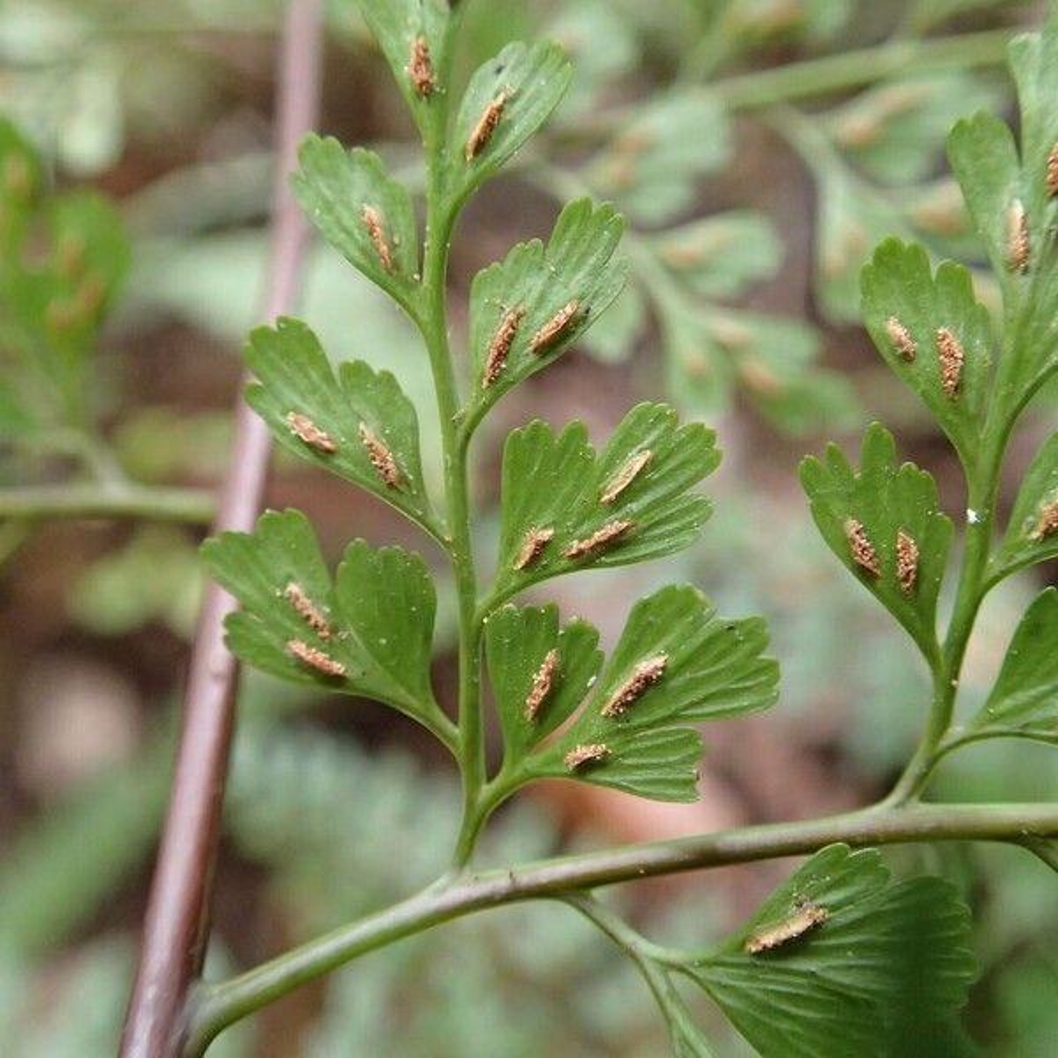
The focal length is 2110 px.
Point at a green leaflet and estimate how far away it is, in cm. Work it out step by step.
Location: (628, 692)
Edges: (501, 713), (776, 667)
Apparent span = √((776 − 501)² + (713 − 667)²) = 279 px
Actual span ≈ 1.2 cm
Distance = focal length × actual span / apparent span = 2110 × 1.2 / 279 = 9.1 cm
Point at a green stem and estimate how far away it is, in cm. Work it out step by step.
Location: (452, 478)
Edges: (436, 103), (468, 859)
Apparent span = √((468 − 436)² + (859 − 103)²) = 757 px
Actual span ≈ 3.3 cm
Distance = focal length × actual span / apparent span = 2110 × 3.3 / 757 = 9.2 cm
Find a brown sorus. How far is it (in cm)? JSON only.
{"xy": [787, 930], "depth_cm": 8.9}
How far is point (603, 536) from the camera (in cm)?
9.1
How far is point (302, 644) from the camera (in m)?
0.094
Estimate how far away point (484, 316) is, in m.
0.093
